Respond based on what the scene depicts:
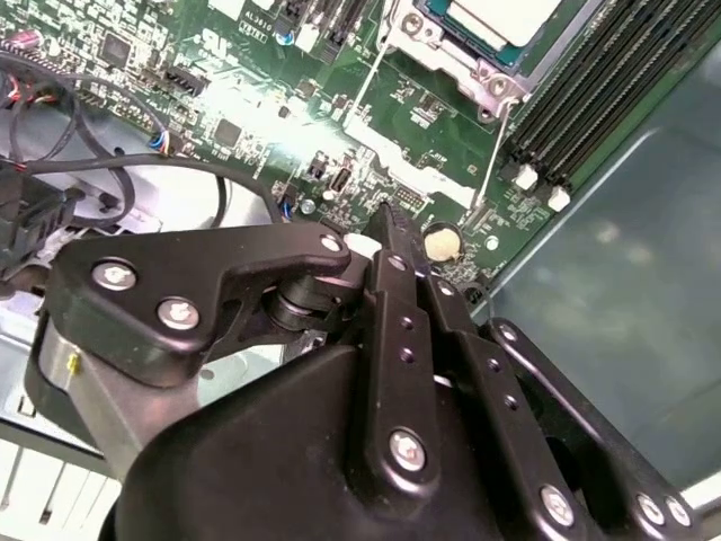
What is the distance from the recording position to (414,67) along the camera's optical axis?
0.658 ft

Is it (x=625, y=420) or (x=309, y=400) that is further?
(x=625, y=420)

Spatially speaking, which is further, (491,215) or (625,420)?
(491,215)

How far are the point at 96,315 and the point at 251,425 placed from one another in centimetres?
2.9

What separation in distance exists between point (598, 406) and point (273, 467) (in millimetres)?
140

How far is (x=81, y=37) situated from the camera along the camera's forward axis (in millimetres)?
199

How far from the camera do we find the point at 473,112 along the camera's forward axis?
0.690 ft

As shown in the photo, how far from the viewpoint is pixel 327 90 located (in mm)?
207

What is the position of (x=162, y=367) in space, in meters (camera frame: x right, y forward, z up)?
(-0.031, 0.069, -0.016)

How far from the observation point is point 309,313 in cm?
11.4

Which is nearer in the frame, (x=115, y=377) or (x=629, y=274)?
(x=115, y=377)

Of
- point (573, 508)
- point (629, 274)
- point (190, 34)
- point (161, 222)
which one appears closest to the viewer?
point (573, 508)

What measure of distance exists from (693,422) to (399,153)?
158 mm

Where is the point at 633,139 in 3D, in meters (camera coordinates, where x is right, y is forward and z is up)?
(0.129, 0.208, 0.060)

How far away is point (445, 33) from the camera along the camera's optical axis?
18.9 cm

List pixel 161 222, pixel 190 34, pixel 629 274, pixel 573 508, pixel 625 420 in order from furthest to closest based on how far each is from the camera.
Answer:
pixel 161 222
pixel 190 34
pixel 629 274
pixel 625 420
pixel 573 508

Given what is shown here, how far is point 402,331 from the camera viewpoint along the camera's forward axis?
0.09 metres

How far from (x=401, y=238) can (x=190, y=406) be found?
3.71 inches

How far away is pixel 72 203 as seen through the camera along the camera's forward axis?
193 mm

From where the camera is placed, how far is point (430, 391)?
8.0 centimetres

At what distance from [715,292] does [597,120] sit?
3.99 inches

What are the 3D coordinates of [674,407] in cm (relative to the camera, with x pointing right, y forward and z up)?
(9.7, 13.5, -4.3)

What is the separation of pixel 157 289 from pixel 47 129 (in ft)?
0.68
